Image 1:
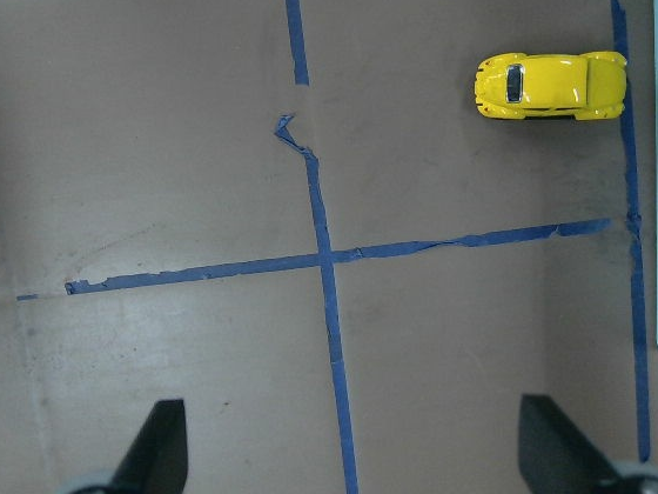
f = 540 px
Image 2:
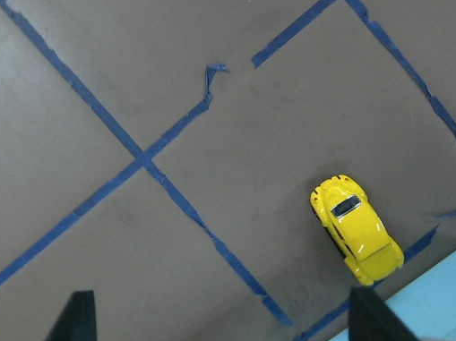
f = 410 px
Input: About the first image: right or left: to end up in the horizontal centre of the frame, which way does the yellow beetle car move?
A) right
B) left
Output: B
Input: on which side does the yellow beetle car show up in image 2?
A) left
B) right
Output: B
